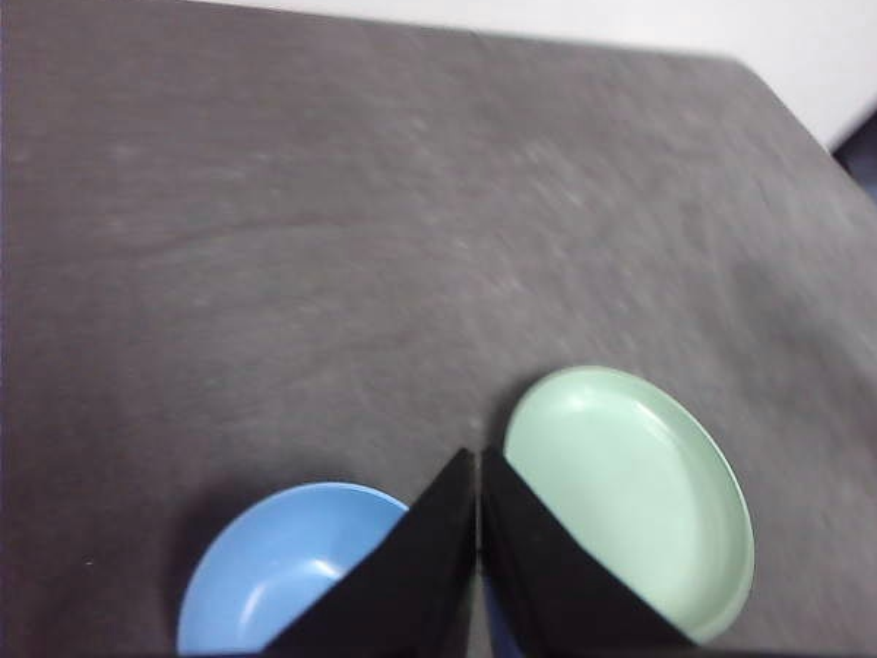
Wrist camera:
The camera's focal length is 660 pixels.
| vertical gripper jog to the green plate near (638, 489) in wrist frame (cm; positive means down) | 23 |
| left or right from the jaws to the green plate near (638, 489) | right |
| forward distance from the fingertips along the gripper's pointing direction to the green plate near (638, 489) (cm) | 32 |
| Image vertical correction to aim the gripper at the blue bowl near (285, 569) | down |
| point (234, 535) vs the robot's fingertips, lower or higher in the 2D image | lower |
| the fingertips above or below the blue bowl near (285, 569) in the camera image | above |
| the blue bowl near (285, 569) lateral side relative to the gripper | left |
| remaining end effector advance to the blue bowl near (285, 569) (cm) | 19 |
